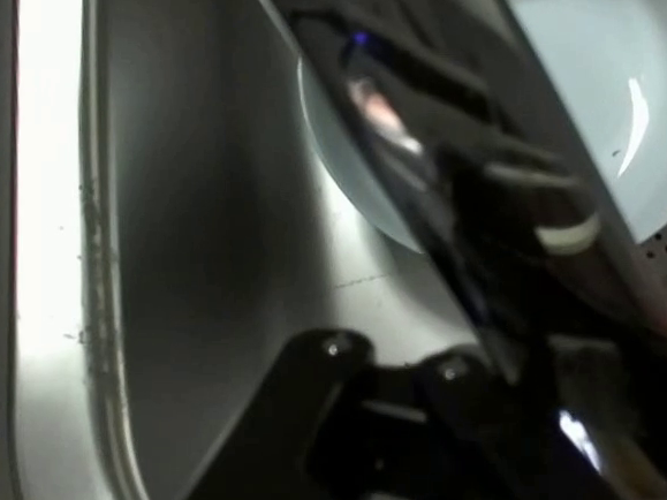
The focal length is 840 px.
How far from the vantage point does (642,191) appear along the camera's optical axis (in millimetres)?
364

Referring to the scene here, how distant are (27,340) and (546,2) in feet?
0.924

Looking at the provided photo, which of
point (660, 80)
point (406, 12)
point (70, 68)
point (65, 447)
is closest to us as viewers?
point (406, 12)

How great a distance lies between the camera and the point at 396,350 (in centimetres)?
39.4

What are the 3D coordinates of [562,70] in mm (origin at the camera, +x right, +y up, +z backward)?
(112, 88, -400)

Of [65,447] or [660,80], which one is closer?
[65,447]

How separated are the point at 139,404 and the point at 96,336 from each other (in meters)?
0.024

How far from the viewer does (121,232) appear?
27.5 cm

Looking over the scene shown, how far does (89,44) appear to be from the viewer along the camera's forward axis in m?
0.284

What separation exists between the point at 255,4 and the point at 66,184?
17.9cm

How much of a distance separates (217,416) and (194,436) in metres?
0.021

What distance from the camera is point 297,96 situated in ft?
1.406

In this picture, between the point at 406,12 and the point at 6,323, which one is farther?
the point at 6,323

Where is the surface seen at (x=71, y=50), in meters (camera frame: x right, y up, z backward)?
(-0.082, 0.064, -0.284)

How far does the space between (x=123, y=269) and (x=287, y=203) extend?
0.146 m

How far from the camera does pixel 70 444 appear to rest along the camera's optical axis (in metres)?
0.254

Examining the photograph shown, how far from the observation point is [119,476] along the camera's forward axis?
252mm

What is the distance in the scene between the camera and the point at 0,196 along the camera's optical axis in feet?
0.920

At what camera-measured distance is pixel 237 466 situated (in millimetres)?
104

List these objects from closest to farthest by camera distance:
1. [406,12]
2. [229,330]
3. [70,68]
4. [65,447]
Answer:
1. [406,12]
2. [65,447]
3. [70,68]
4. [229,330]

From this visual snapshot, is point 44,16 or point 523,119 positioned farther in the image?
point 44,16

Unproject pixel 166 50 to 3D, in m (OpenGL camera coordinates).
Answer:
(-0.061, 0.075, -0.329)
